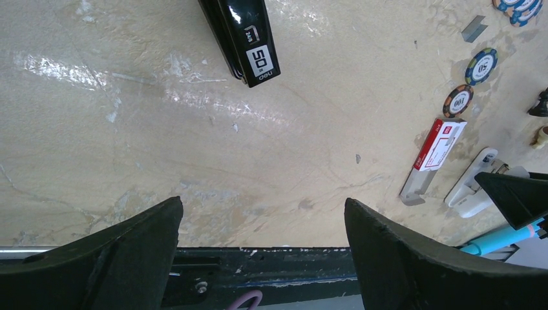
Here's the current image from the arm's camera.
[request] How far away from the viewer does the table at (291, 162) sit, in metres? Number only.
[reply] 0.275
[request] How far off is the stapler at (240, 39) from whoever took this picture, in metres? Number only.
[reply] 0.154
[request] Compared with pixel (305, 175), is pixel (344, 74) farther from the camera?
[reply] no
[request] Report the depth difference of pixel (484, 37) with respect to pixel (115, 173). I need it in metres. Number only.
[reply] 0.063
[request] In this picture, how far from the camera is pixel (342, 262), in metres? Number only.
[reply] 0.420
[request] How long would a straight line from pixel (305, 175) to the stapler at (240, 39) be, in metres? Number only.
[reply] 0.170
